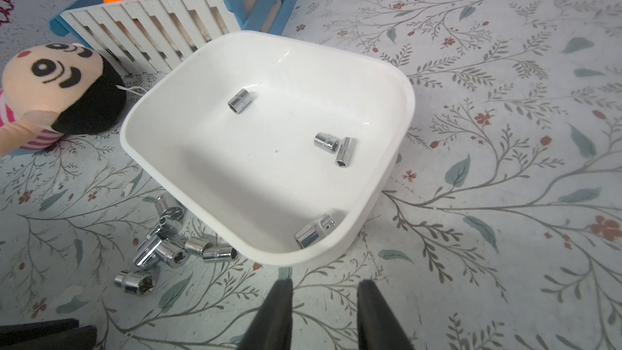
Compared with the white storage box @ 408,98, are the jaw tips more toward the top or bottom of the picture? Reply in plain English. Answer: The jaw tips are nearer the bottom of the picture than the white storage box @ 408,98.
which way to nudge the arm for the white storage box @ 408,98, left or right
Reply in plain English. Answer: Right, as far as I can tell.
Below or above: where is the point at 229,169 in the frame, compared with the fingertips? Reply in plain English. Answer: The point at 229,169 appears above the fingertips in the frame.
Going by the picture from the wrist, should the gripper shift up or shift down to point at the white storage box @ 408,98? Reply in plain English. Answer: Move the hand up.
